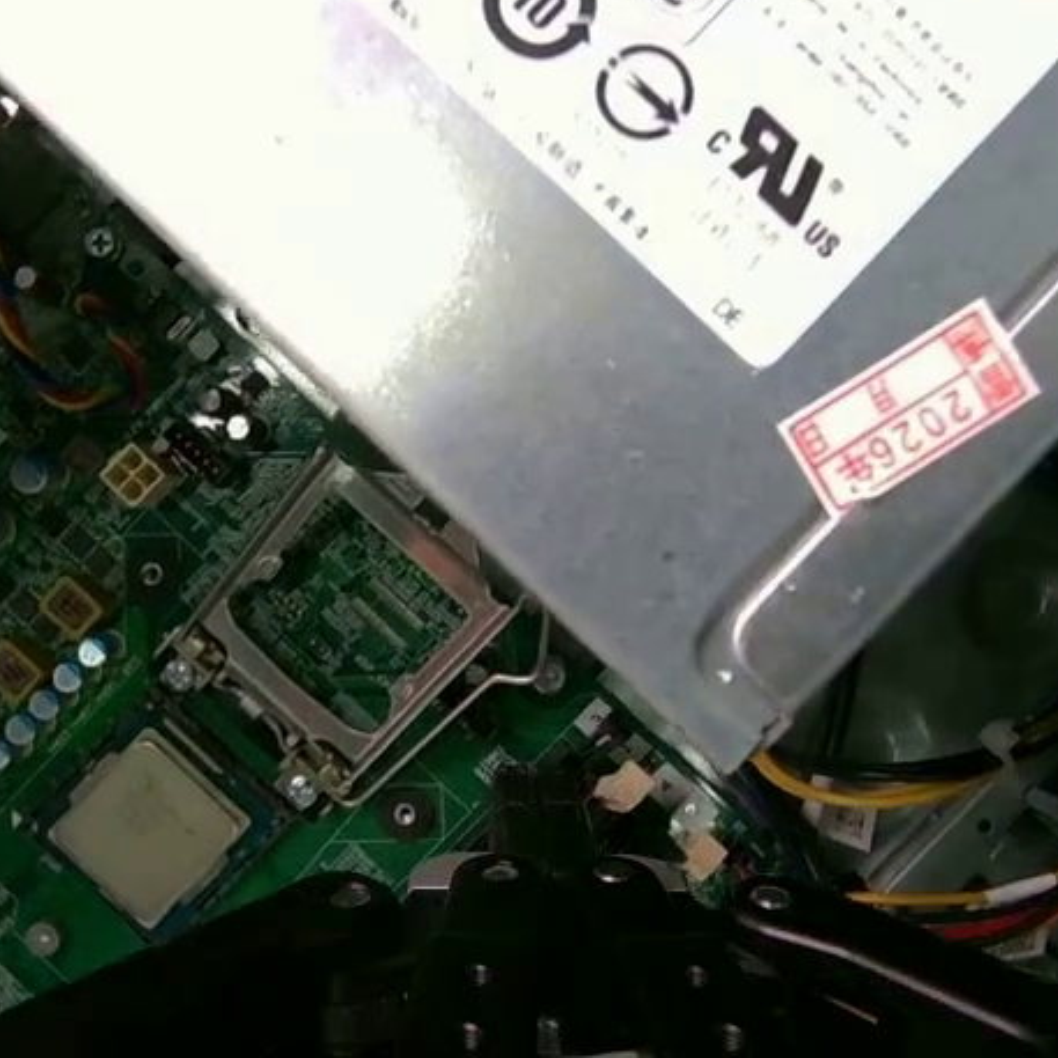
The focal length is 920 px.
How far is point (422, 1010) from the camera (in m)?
0.09
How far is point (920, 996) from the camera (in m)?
0.09
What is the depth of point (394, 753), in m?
0.20
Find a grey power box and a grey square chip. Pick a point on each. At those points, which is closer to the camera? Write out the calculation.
Grey power box: pixel (579, 211), depth ~ 5.6 cm
Grey square chip: pixel (147, 827), depth ~ 19.5 cm
Comparison: 5.6 < 19.5
Closer to the camera: grey power box
